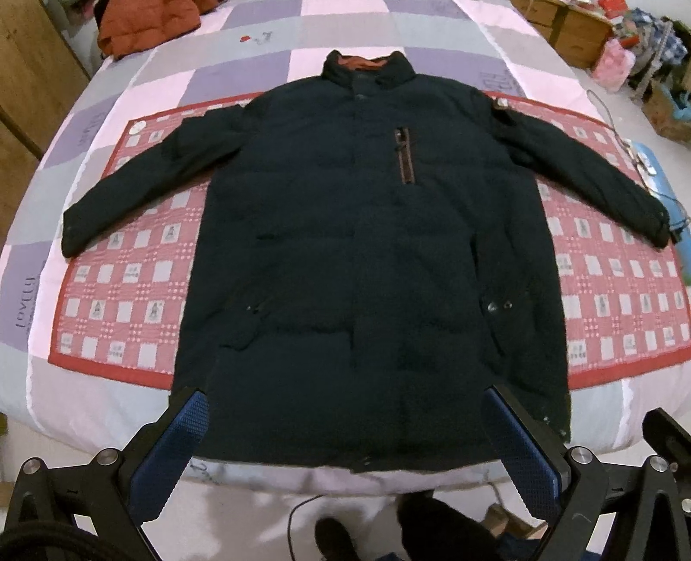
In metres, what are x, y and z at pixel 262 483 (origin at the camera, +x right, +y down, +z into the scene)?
(-0.137, 0.326, 0.353)

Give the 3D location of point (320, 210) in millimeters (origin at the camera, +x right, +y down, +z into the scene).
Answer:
(-45, -131, 468)

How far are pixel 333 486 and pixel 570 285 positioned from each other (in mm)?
571

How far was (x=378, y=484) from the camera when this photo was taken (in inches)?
14.08

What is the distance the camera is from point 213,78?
2.067 ft

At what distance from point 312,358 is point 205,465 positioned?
28.0cm

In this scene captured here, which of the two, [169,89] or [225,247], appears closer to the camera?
[225,247]

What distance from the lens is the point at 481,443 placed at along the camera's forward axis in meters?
0.336

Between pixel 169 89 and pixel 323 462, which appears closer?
pixel 323 462

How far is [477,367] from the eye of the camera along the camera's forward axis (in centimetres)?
38.1

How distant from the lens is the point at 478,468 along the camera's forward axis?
1.160 feet

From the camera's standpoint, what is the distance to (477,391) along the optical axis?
0.368 metres

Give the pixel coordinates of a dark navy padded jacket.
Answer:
[354, 242]

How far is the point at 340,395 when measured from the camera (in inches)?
15.17

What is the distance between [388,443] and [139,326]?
49.8cm

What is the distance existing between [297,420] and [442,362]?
0.235 meters

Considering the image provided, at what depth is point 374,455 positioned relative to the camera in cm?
35.1
